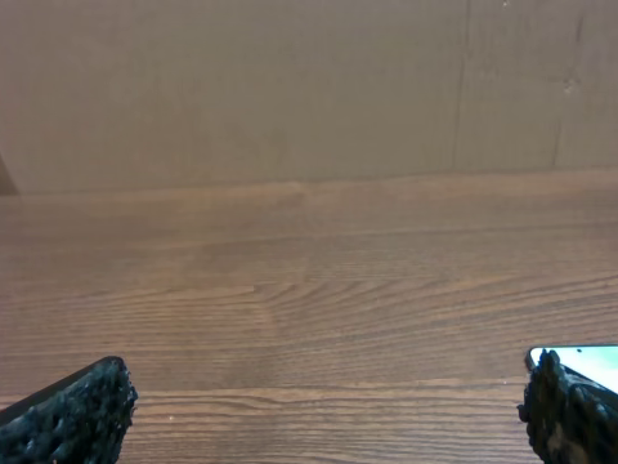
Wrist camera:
Question: camera to the surface at (446,142) longer than camera to the surface at (137,268)?
(A) No
(B) Yes
Answer: B

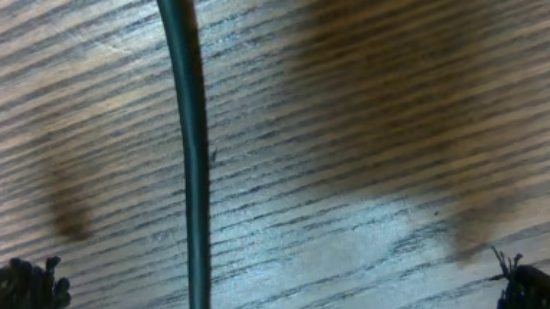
Question: camera to the surface at (52,275) longer than camera to the surface at (22,9)?
(A) Yes
(B) No
Answer: A

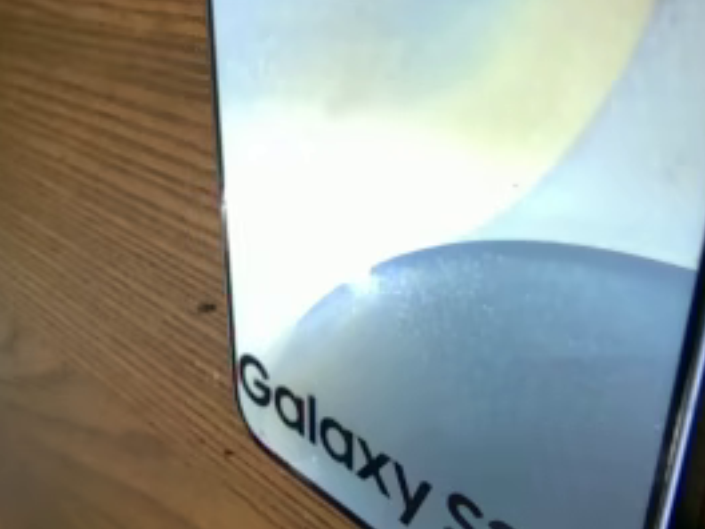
Question: camera to the surface at (252,60) longer than camera to the surface at (436,121)?
(A) No
(B) Yes
Answer: B

